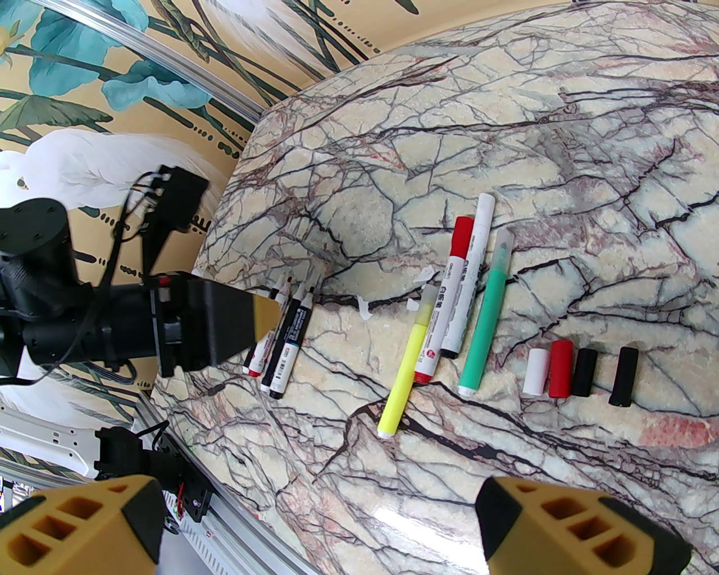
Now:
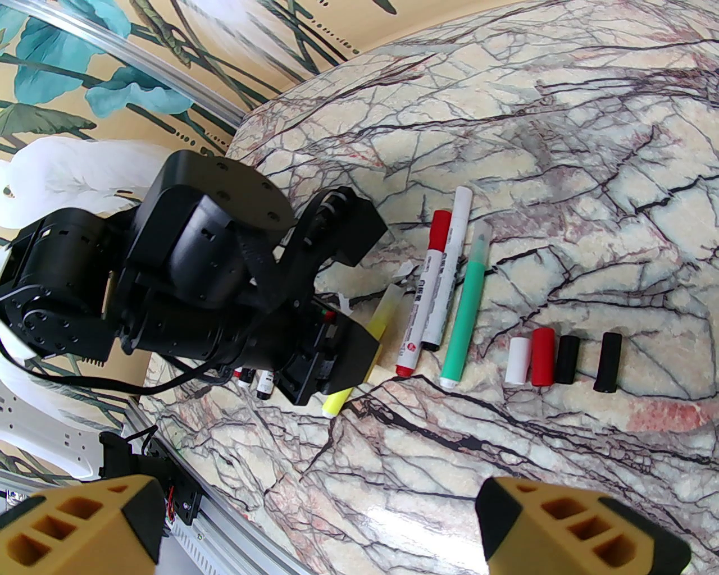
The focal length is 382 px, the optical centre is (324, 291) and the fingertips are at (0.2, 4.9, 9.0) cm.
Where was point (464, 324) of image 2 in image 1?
[484, 333]
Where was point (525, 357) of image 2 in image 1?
[543, 368]
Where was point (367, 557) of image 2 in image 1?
[378, 561]
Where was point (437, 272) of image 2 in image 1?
[458, 279]
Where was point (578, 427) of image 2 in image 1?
[591, 440]
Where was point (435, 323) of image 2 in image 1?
[455, 330]
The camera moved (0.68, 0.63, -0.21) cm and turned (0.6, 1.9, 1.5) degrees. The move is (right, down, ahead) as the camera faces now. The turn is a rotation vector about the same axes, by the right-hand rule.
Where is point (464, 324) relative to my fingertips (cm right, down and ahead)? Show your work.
Same point in image 1: (484, 333)
Lens distortion: small
Corrected for the turn = (484, 333) rotated by (-0.6, -1.9, -1.5) degrees = (471, 332)
Shift in y = 332 − 324 = 8 px, too small to triangulate
Estimated depth ≈ 26.6 cm
Right of the camera ≈ 10.3 cm
Down from the camera ≈ 2.5 cm
From the fingertips = (right, down, depth) − fingertips = (10.3, 2.5, 26.6) − (0.2, 4.9, 9.0) = (10.1, -2.4, 17.6) cm
Would the fingertips close on that exact spot? no
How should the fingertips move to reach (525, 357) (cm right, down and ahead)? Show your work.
Same point in image 1: (543, 368)
Lens distortion: small
Corrected for the turn = (543, 368) rotated by (-0.6, -1.9, -1.5) degrees = (529, 365)
Shift in y = 365 − 357 = 8 px, too small to triangulate
Estimated depth ≈ 22.3 cm
Right of the camera ≈ 13.4 cm
Down from the camera ≈ 4.4 cm
From the fingertips = (right, down, depth) − fingertips = (13.4, 4.4, 22.3) − (0.2, 4.9, 9.0) = (13.2, -0.5, 13.3) cm
Would the fingertips close on that exact spot? no
